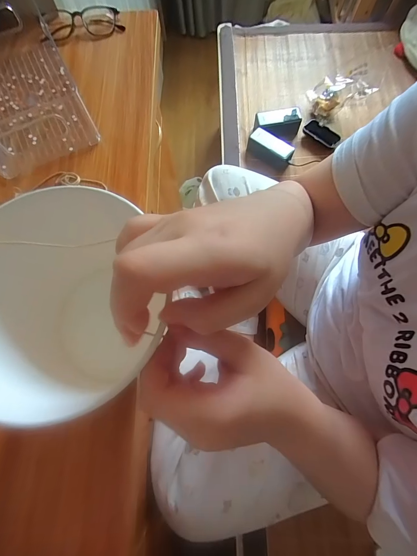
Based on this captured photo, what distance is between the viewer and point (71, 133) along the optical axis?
1.275ft

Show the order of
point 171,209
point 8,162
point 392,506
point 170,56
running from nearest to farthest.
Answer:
point 392,506 → point 8,162 → point 171,209 → point 170,56

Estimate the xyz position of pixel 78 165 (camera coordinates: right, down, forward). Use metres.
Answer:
(-0.183, -0.159, 0.377)

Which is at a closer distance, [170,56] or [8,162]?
[8,162]

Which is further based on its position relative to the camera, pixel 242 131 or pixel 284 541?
pixel 242 131

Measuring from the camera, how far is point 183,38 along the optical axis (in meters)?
1.33

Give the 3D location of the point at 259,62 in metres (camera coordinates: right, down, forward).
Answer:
(0.164, -0.695, 0.862)

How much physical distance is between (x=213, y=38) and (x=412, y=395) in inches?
70.97

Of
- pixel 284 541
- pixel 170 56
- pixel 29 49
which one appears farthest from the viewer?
pixel 170 56

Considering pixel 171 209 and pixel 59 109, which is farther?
pixel 171 209

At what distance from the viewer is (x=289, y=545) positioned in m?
0.53

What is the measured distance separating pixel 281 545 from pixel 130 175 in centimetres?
74.1

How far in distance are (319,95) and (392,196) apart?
26.82 inches

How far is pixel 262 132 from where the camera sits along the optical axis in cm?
75.0

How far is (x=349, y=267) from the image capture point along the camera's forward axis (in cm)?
44.0

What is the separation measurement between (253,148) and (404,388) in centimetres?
70.3

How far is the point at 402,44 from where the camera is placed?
0.79m

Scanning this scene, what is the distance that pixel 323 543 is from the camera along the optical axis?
0.53 m

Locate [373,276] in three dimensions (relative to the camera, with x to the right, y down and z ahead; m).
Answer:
(0.199, -0.002, 0.323)

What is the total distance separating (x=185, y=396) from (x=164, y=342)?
0.04 m

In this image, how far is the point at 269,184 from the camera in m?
0.55

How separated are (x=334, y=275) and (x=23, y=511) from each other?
509 mm

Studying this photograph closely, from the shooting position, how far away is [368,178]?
28.5 cm
